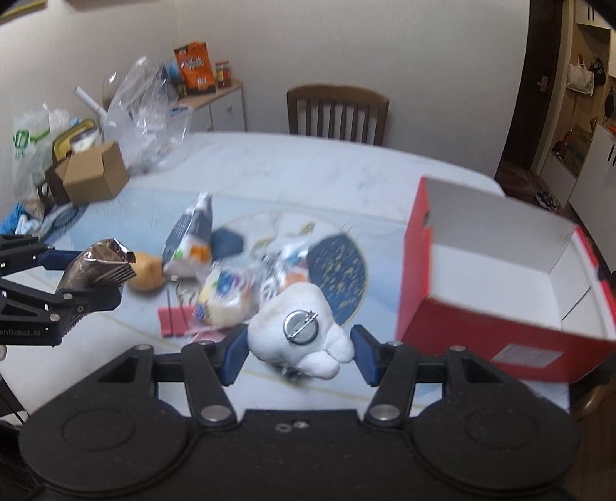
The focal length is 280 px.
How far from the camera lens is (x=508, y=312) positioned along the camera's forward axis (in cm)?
31.3

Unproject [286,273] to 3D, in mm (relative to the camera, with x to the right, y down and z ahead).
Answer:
(-18, 12, 346)

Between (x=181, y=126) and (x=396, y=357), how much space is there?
825 mm

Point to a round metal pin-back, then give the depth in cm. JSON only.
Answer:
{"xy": [303, 339], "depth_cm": 13.5}

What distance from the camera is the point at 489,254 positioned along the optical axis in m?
0.382

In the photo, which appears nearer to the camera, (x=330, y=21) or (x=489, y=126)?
(x=330, y=21)

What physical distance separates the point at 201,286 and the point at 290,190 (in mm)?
248

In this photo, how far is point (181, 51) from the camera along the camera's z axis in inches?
36.33

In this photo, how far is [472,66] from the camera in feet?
2.744

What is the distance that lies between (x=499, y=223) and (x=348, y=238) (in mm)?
233

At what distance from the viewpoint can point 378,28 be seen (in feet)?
2.816

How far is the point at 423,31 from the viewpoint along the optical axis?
0.804 metres

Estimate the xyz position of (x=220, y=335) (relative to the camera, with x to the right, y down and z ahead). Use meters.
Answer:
(-0.088, 0.079, 0.300)

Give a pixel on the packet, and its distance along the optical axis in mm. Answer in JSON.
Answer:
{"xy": [93, 268], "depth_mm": 169}

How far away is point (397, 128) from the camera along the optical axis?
45.82 inches

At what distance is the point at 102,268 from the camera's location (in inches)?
6.84

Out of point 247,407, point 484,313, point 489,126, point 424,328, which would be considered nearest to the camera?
point 484,313

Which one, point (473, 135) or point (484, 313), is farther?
point (473, 135)

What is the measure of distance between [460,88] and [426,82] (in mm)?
155
